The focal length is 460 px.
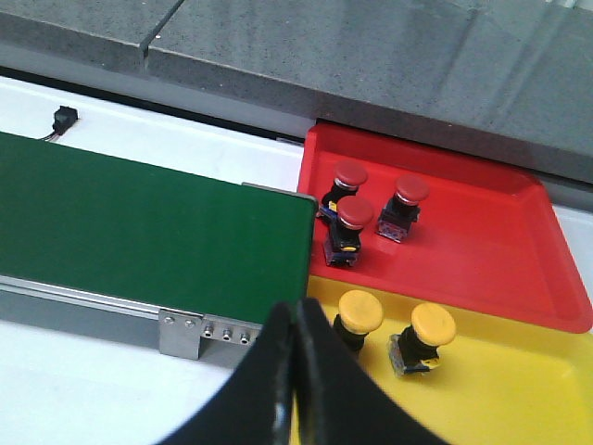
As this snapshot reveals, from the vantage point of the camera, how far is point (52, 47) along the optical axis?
55.9 centimetres

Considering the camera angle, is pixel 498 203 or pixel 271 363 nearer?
pixel 271 363

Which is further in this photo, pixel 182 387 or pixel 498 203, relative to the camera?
pixel 498 203

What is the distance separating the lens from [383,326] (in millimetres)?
454

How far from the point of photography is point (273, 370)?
8.2 cm

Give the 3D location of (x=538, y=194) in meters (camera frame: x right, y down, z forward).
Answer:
(0.321, -0.023, 0.603)

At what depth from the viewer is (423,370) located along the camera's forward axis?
403 mm

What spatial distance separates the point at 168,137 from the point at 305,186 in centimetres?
19.7

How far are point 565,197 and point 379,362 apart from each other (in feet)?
1.315

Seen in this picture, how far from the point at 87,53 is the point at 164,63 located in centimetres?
9.4

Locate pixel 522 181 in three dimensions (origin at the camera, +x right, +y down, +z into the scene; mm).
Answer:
(307, -41, 619)

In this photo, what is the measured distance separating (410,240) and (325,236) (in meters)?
0.105

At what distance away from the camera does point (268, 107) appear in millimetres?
588

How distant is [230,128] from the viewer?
0.627 meters

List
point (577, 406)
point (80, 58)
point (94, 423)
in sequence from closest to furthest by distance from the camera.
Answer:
1. point (94, 423)
2. point (577, 406)
3. point (80, 58)

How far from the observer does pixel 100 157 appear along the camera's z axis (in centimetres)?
43.9

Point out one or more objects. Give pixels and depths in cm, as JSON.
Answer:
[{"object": "red tray", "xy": [482, 241], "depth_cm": 56.4}, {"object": "yellow tray", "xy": [482, 400], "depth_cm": 41.8}]

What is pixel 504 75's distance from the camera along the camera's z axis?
68.9 centimetres
